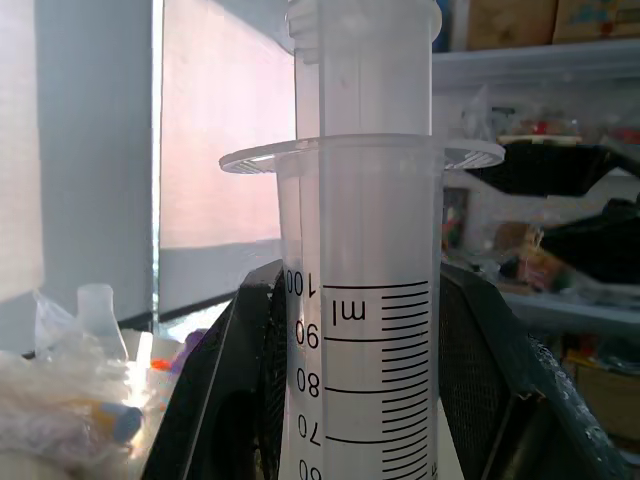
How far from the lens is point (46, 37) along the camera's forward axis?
76.6 centimetres

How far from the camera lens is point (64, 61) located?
0.798 m

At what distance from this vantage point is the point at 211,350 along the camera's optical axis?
67mm

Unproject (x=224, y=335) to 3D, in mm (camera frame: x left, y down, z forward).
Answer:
(16, 16, 70)

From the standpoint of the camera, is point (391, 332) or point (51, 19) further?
point (51, 19)

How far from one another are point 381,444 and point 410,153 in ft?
0.194

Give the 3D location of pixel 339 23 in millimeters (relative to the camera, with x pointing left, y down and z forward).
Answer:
(-4, -43, 77)

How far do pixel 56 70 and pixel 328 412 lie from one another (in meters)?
0.957

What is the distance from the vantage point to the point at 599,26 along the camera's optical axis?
1144 millimetres

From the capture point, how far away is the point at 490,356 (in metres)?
0.063

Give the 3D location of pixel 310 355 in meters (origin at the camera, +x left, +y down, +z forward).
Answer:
(0.002, 0.024, 0.083)

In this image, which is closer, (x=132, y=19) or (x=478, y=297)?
(x=478, y=297)

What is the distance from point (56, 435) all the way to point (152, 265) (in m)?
0.722

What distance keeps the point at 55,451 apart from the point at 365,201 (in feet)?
1.414

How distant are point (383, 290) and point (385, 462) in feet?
0.119

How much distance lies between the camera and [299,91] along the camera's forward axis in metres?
0.084

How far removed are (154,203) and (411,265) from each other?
1.054 meters

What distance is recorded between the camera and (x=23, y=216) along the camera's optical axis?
778mm

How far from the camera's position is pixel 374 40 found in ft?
0.254

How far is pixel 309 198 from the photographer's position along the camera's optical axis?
3.12 inches

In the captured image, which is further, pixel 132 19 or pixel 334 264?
pixel 132 19
